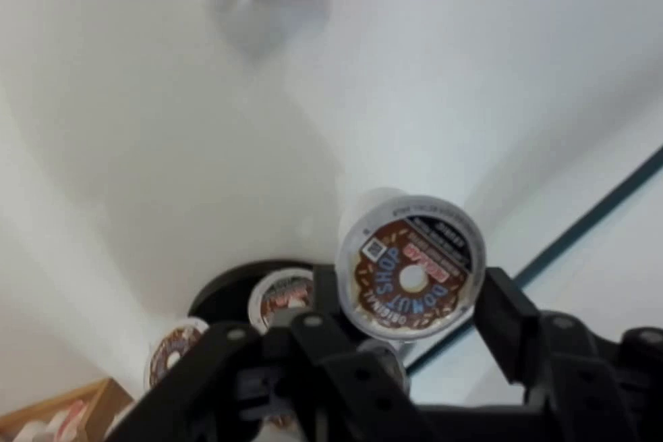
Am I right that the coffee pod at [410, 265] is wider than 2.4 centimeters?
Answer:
Yes.
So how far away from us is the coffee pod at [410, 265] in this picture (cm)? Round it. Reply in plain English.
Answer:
Around 16 centimeters.
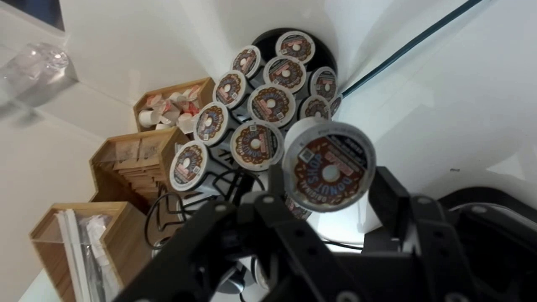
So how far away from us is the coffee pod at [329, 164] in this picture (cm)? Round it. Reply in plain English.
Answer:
Around 16 centimeters.
